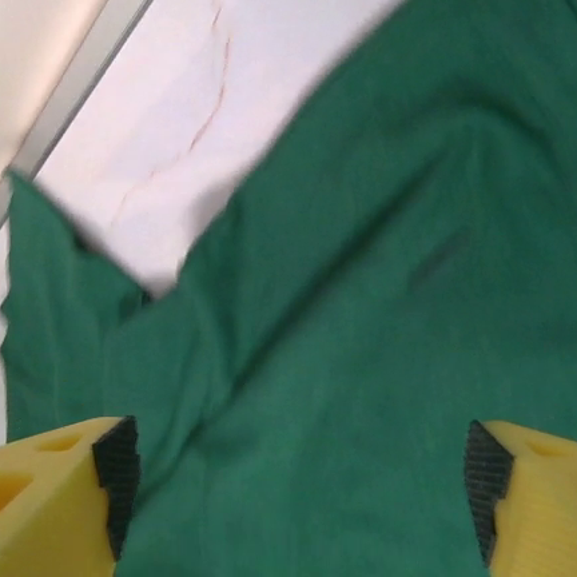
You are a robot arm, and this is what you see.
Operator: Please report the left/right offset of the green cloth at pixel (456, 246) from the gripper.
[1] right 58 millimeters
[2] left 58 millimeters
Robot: 1
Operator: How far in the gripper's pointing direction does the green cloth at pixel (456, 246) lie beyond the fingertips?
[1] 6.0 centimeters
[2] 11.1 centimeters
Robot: 2
